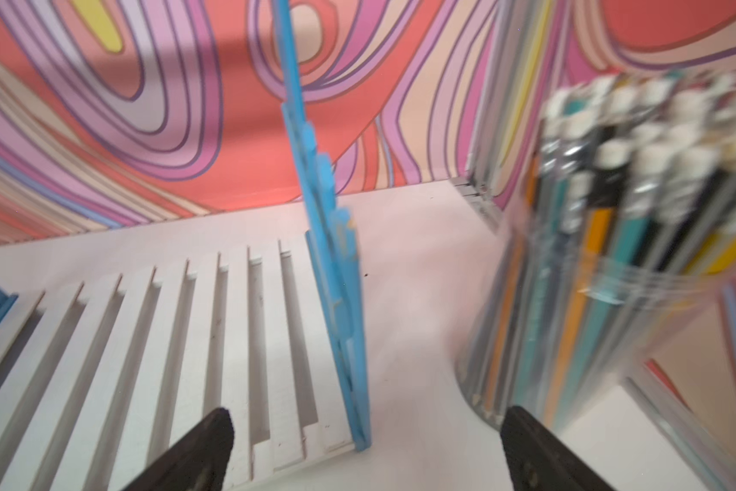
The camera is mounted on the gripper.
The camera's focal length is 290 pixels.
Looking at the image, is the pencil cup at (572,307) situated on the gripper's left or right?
right
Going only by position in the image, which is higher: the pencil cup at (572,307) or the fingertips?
the pencil cup at (572,307)
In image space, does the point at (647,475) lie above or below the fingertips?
below
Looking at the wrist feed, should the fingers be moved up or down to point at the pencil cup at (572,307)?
up
